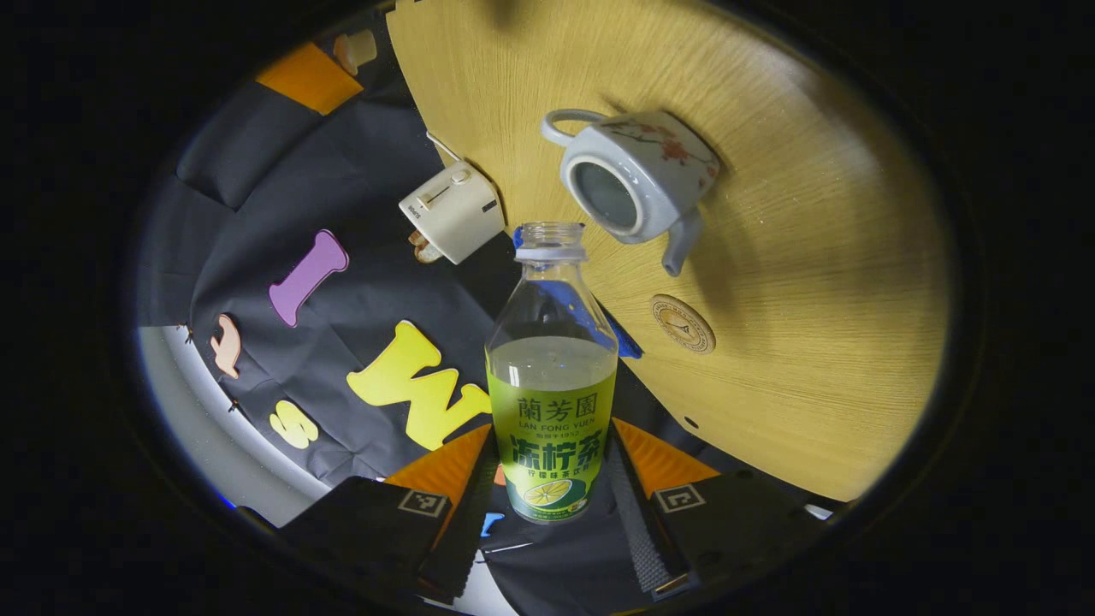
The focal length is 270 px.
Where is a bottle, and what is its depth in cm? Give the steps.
Position in the image: (553, 347)
Endpoints: (488, 376), (616, 367)
Apparent span = √((616 - 488)² + (376 - 367)²) = 128 px
Physical span ≈ 5.2 cm
Depth = focal length × physical span / apparent span = 270 × 5.2 / 128 = 11.0 cm
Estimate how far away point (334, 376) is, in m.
0.56
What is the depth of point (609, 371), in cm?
10.7
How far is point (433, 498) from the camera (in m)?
0.06
